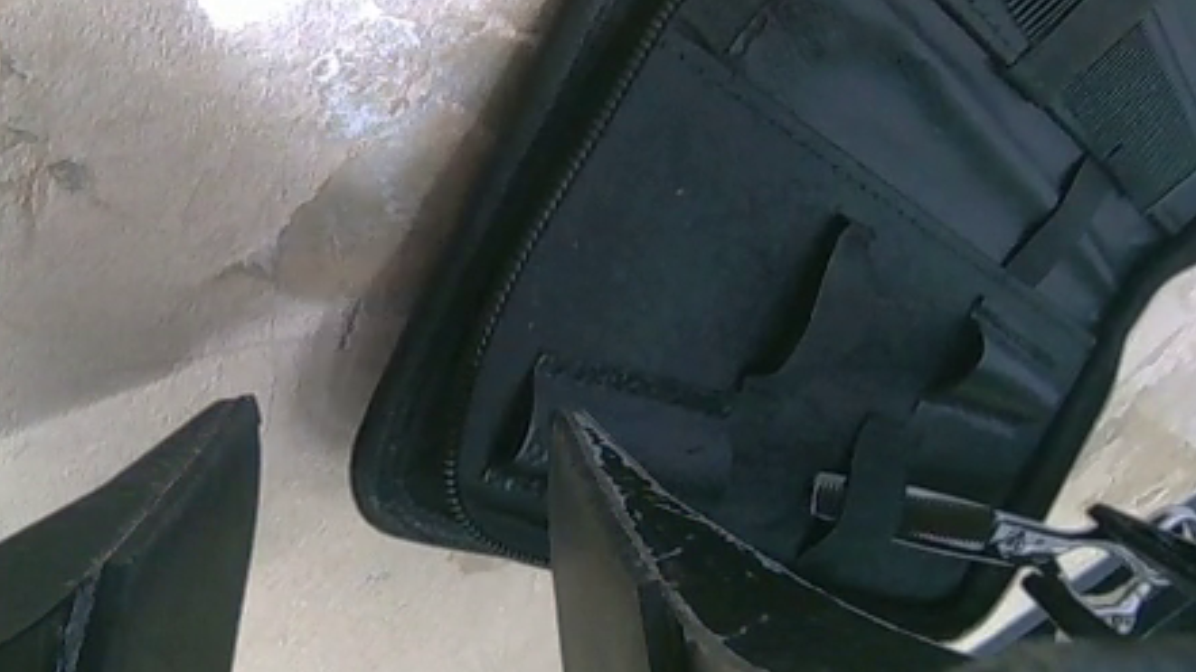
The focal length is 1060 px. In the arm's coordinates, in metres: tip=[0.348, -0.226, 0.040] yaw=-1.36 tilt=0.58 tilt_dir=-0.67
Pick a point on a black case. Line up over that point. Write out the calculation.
Black case: pixel (855, 169)
Going straight down, the gripper lands at: (328, 330)
Error right in the picture ≈ 0.104 m
Error up in the picture ≈ 0.012 m
Picture right, in the arm's axes = (cos(yaw), sin(yaw)) = (cos(-1.36), sin(-1.36)) = (0.209, -0.978)
Picture up, in the arm's axes = (-sin(yaw), cos(yaw)) = (0.978, 0.209)
Move = error right × picture right + error up × picture up = 0.104 × (0.209, -0.978) + 0.012 × (0.978, 0.209) = (0.033, -0.099) m
New position = tip + move = (0.348, -0.226) + (0.033, -0.099) = (0.381, -0.325) m
Length of the move = √(0.033² + (-0.099)²) = 0.104 m
Already lined up (within 0.02 m)? 0.104 ≥ 0.02, so no
